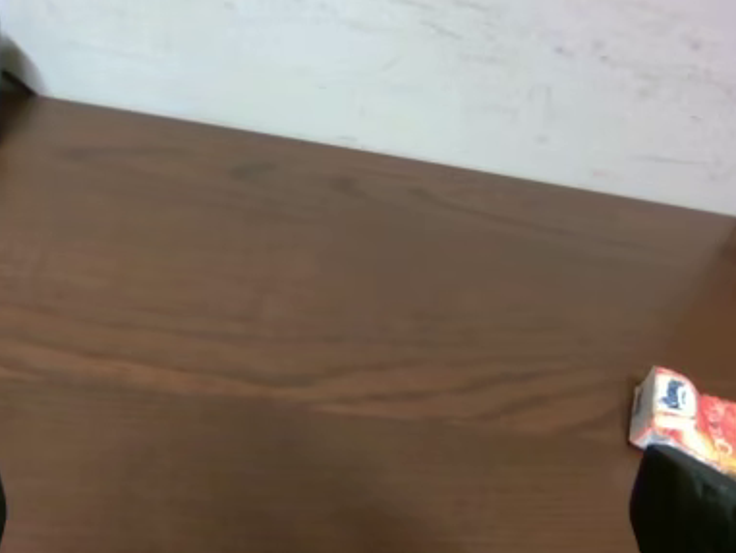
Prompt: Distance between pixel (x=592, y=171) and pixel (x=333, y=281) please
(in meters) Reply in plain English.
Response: Pixel (x=333, y=281) lies at a distance from pixel (x=592, y=171) of about 0.38m.

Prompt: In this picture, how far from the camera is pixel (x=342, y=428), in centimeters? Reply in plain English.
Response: The camera sees pixel (x=342, y=428) at a depth of 33cm.

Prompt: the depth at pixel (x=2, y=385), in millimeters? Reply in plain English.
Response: The z-distance from the camera to pixel (x=2, y=385) is 287mm.

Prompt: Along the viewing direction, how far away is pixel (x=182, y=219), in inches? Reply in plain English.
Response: From the viewpoint of this photo, pixel (x=182, y=219) is 18in away.

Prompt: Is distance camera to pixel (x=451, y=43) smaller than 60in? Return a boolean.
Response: True

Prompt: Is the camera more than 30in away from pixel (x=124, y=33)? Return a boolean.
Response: False

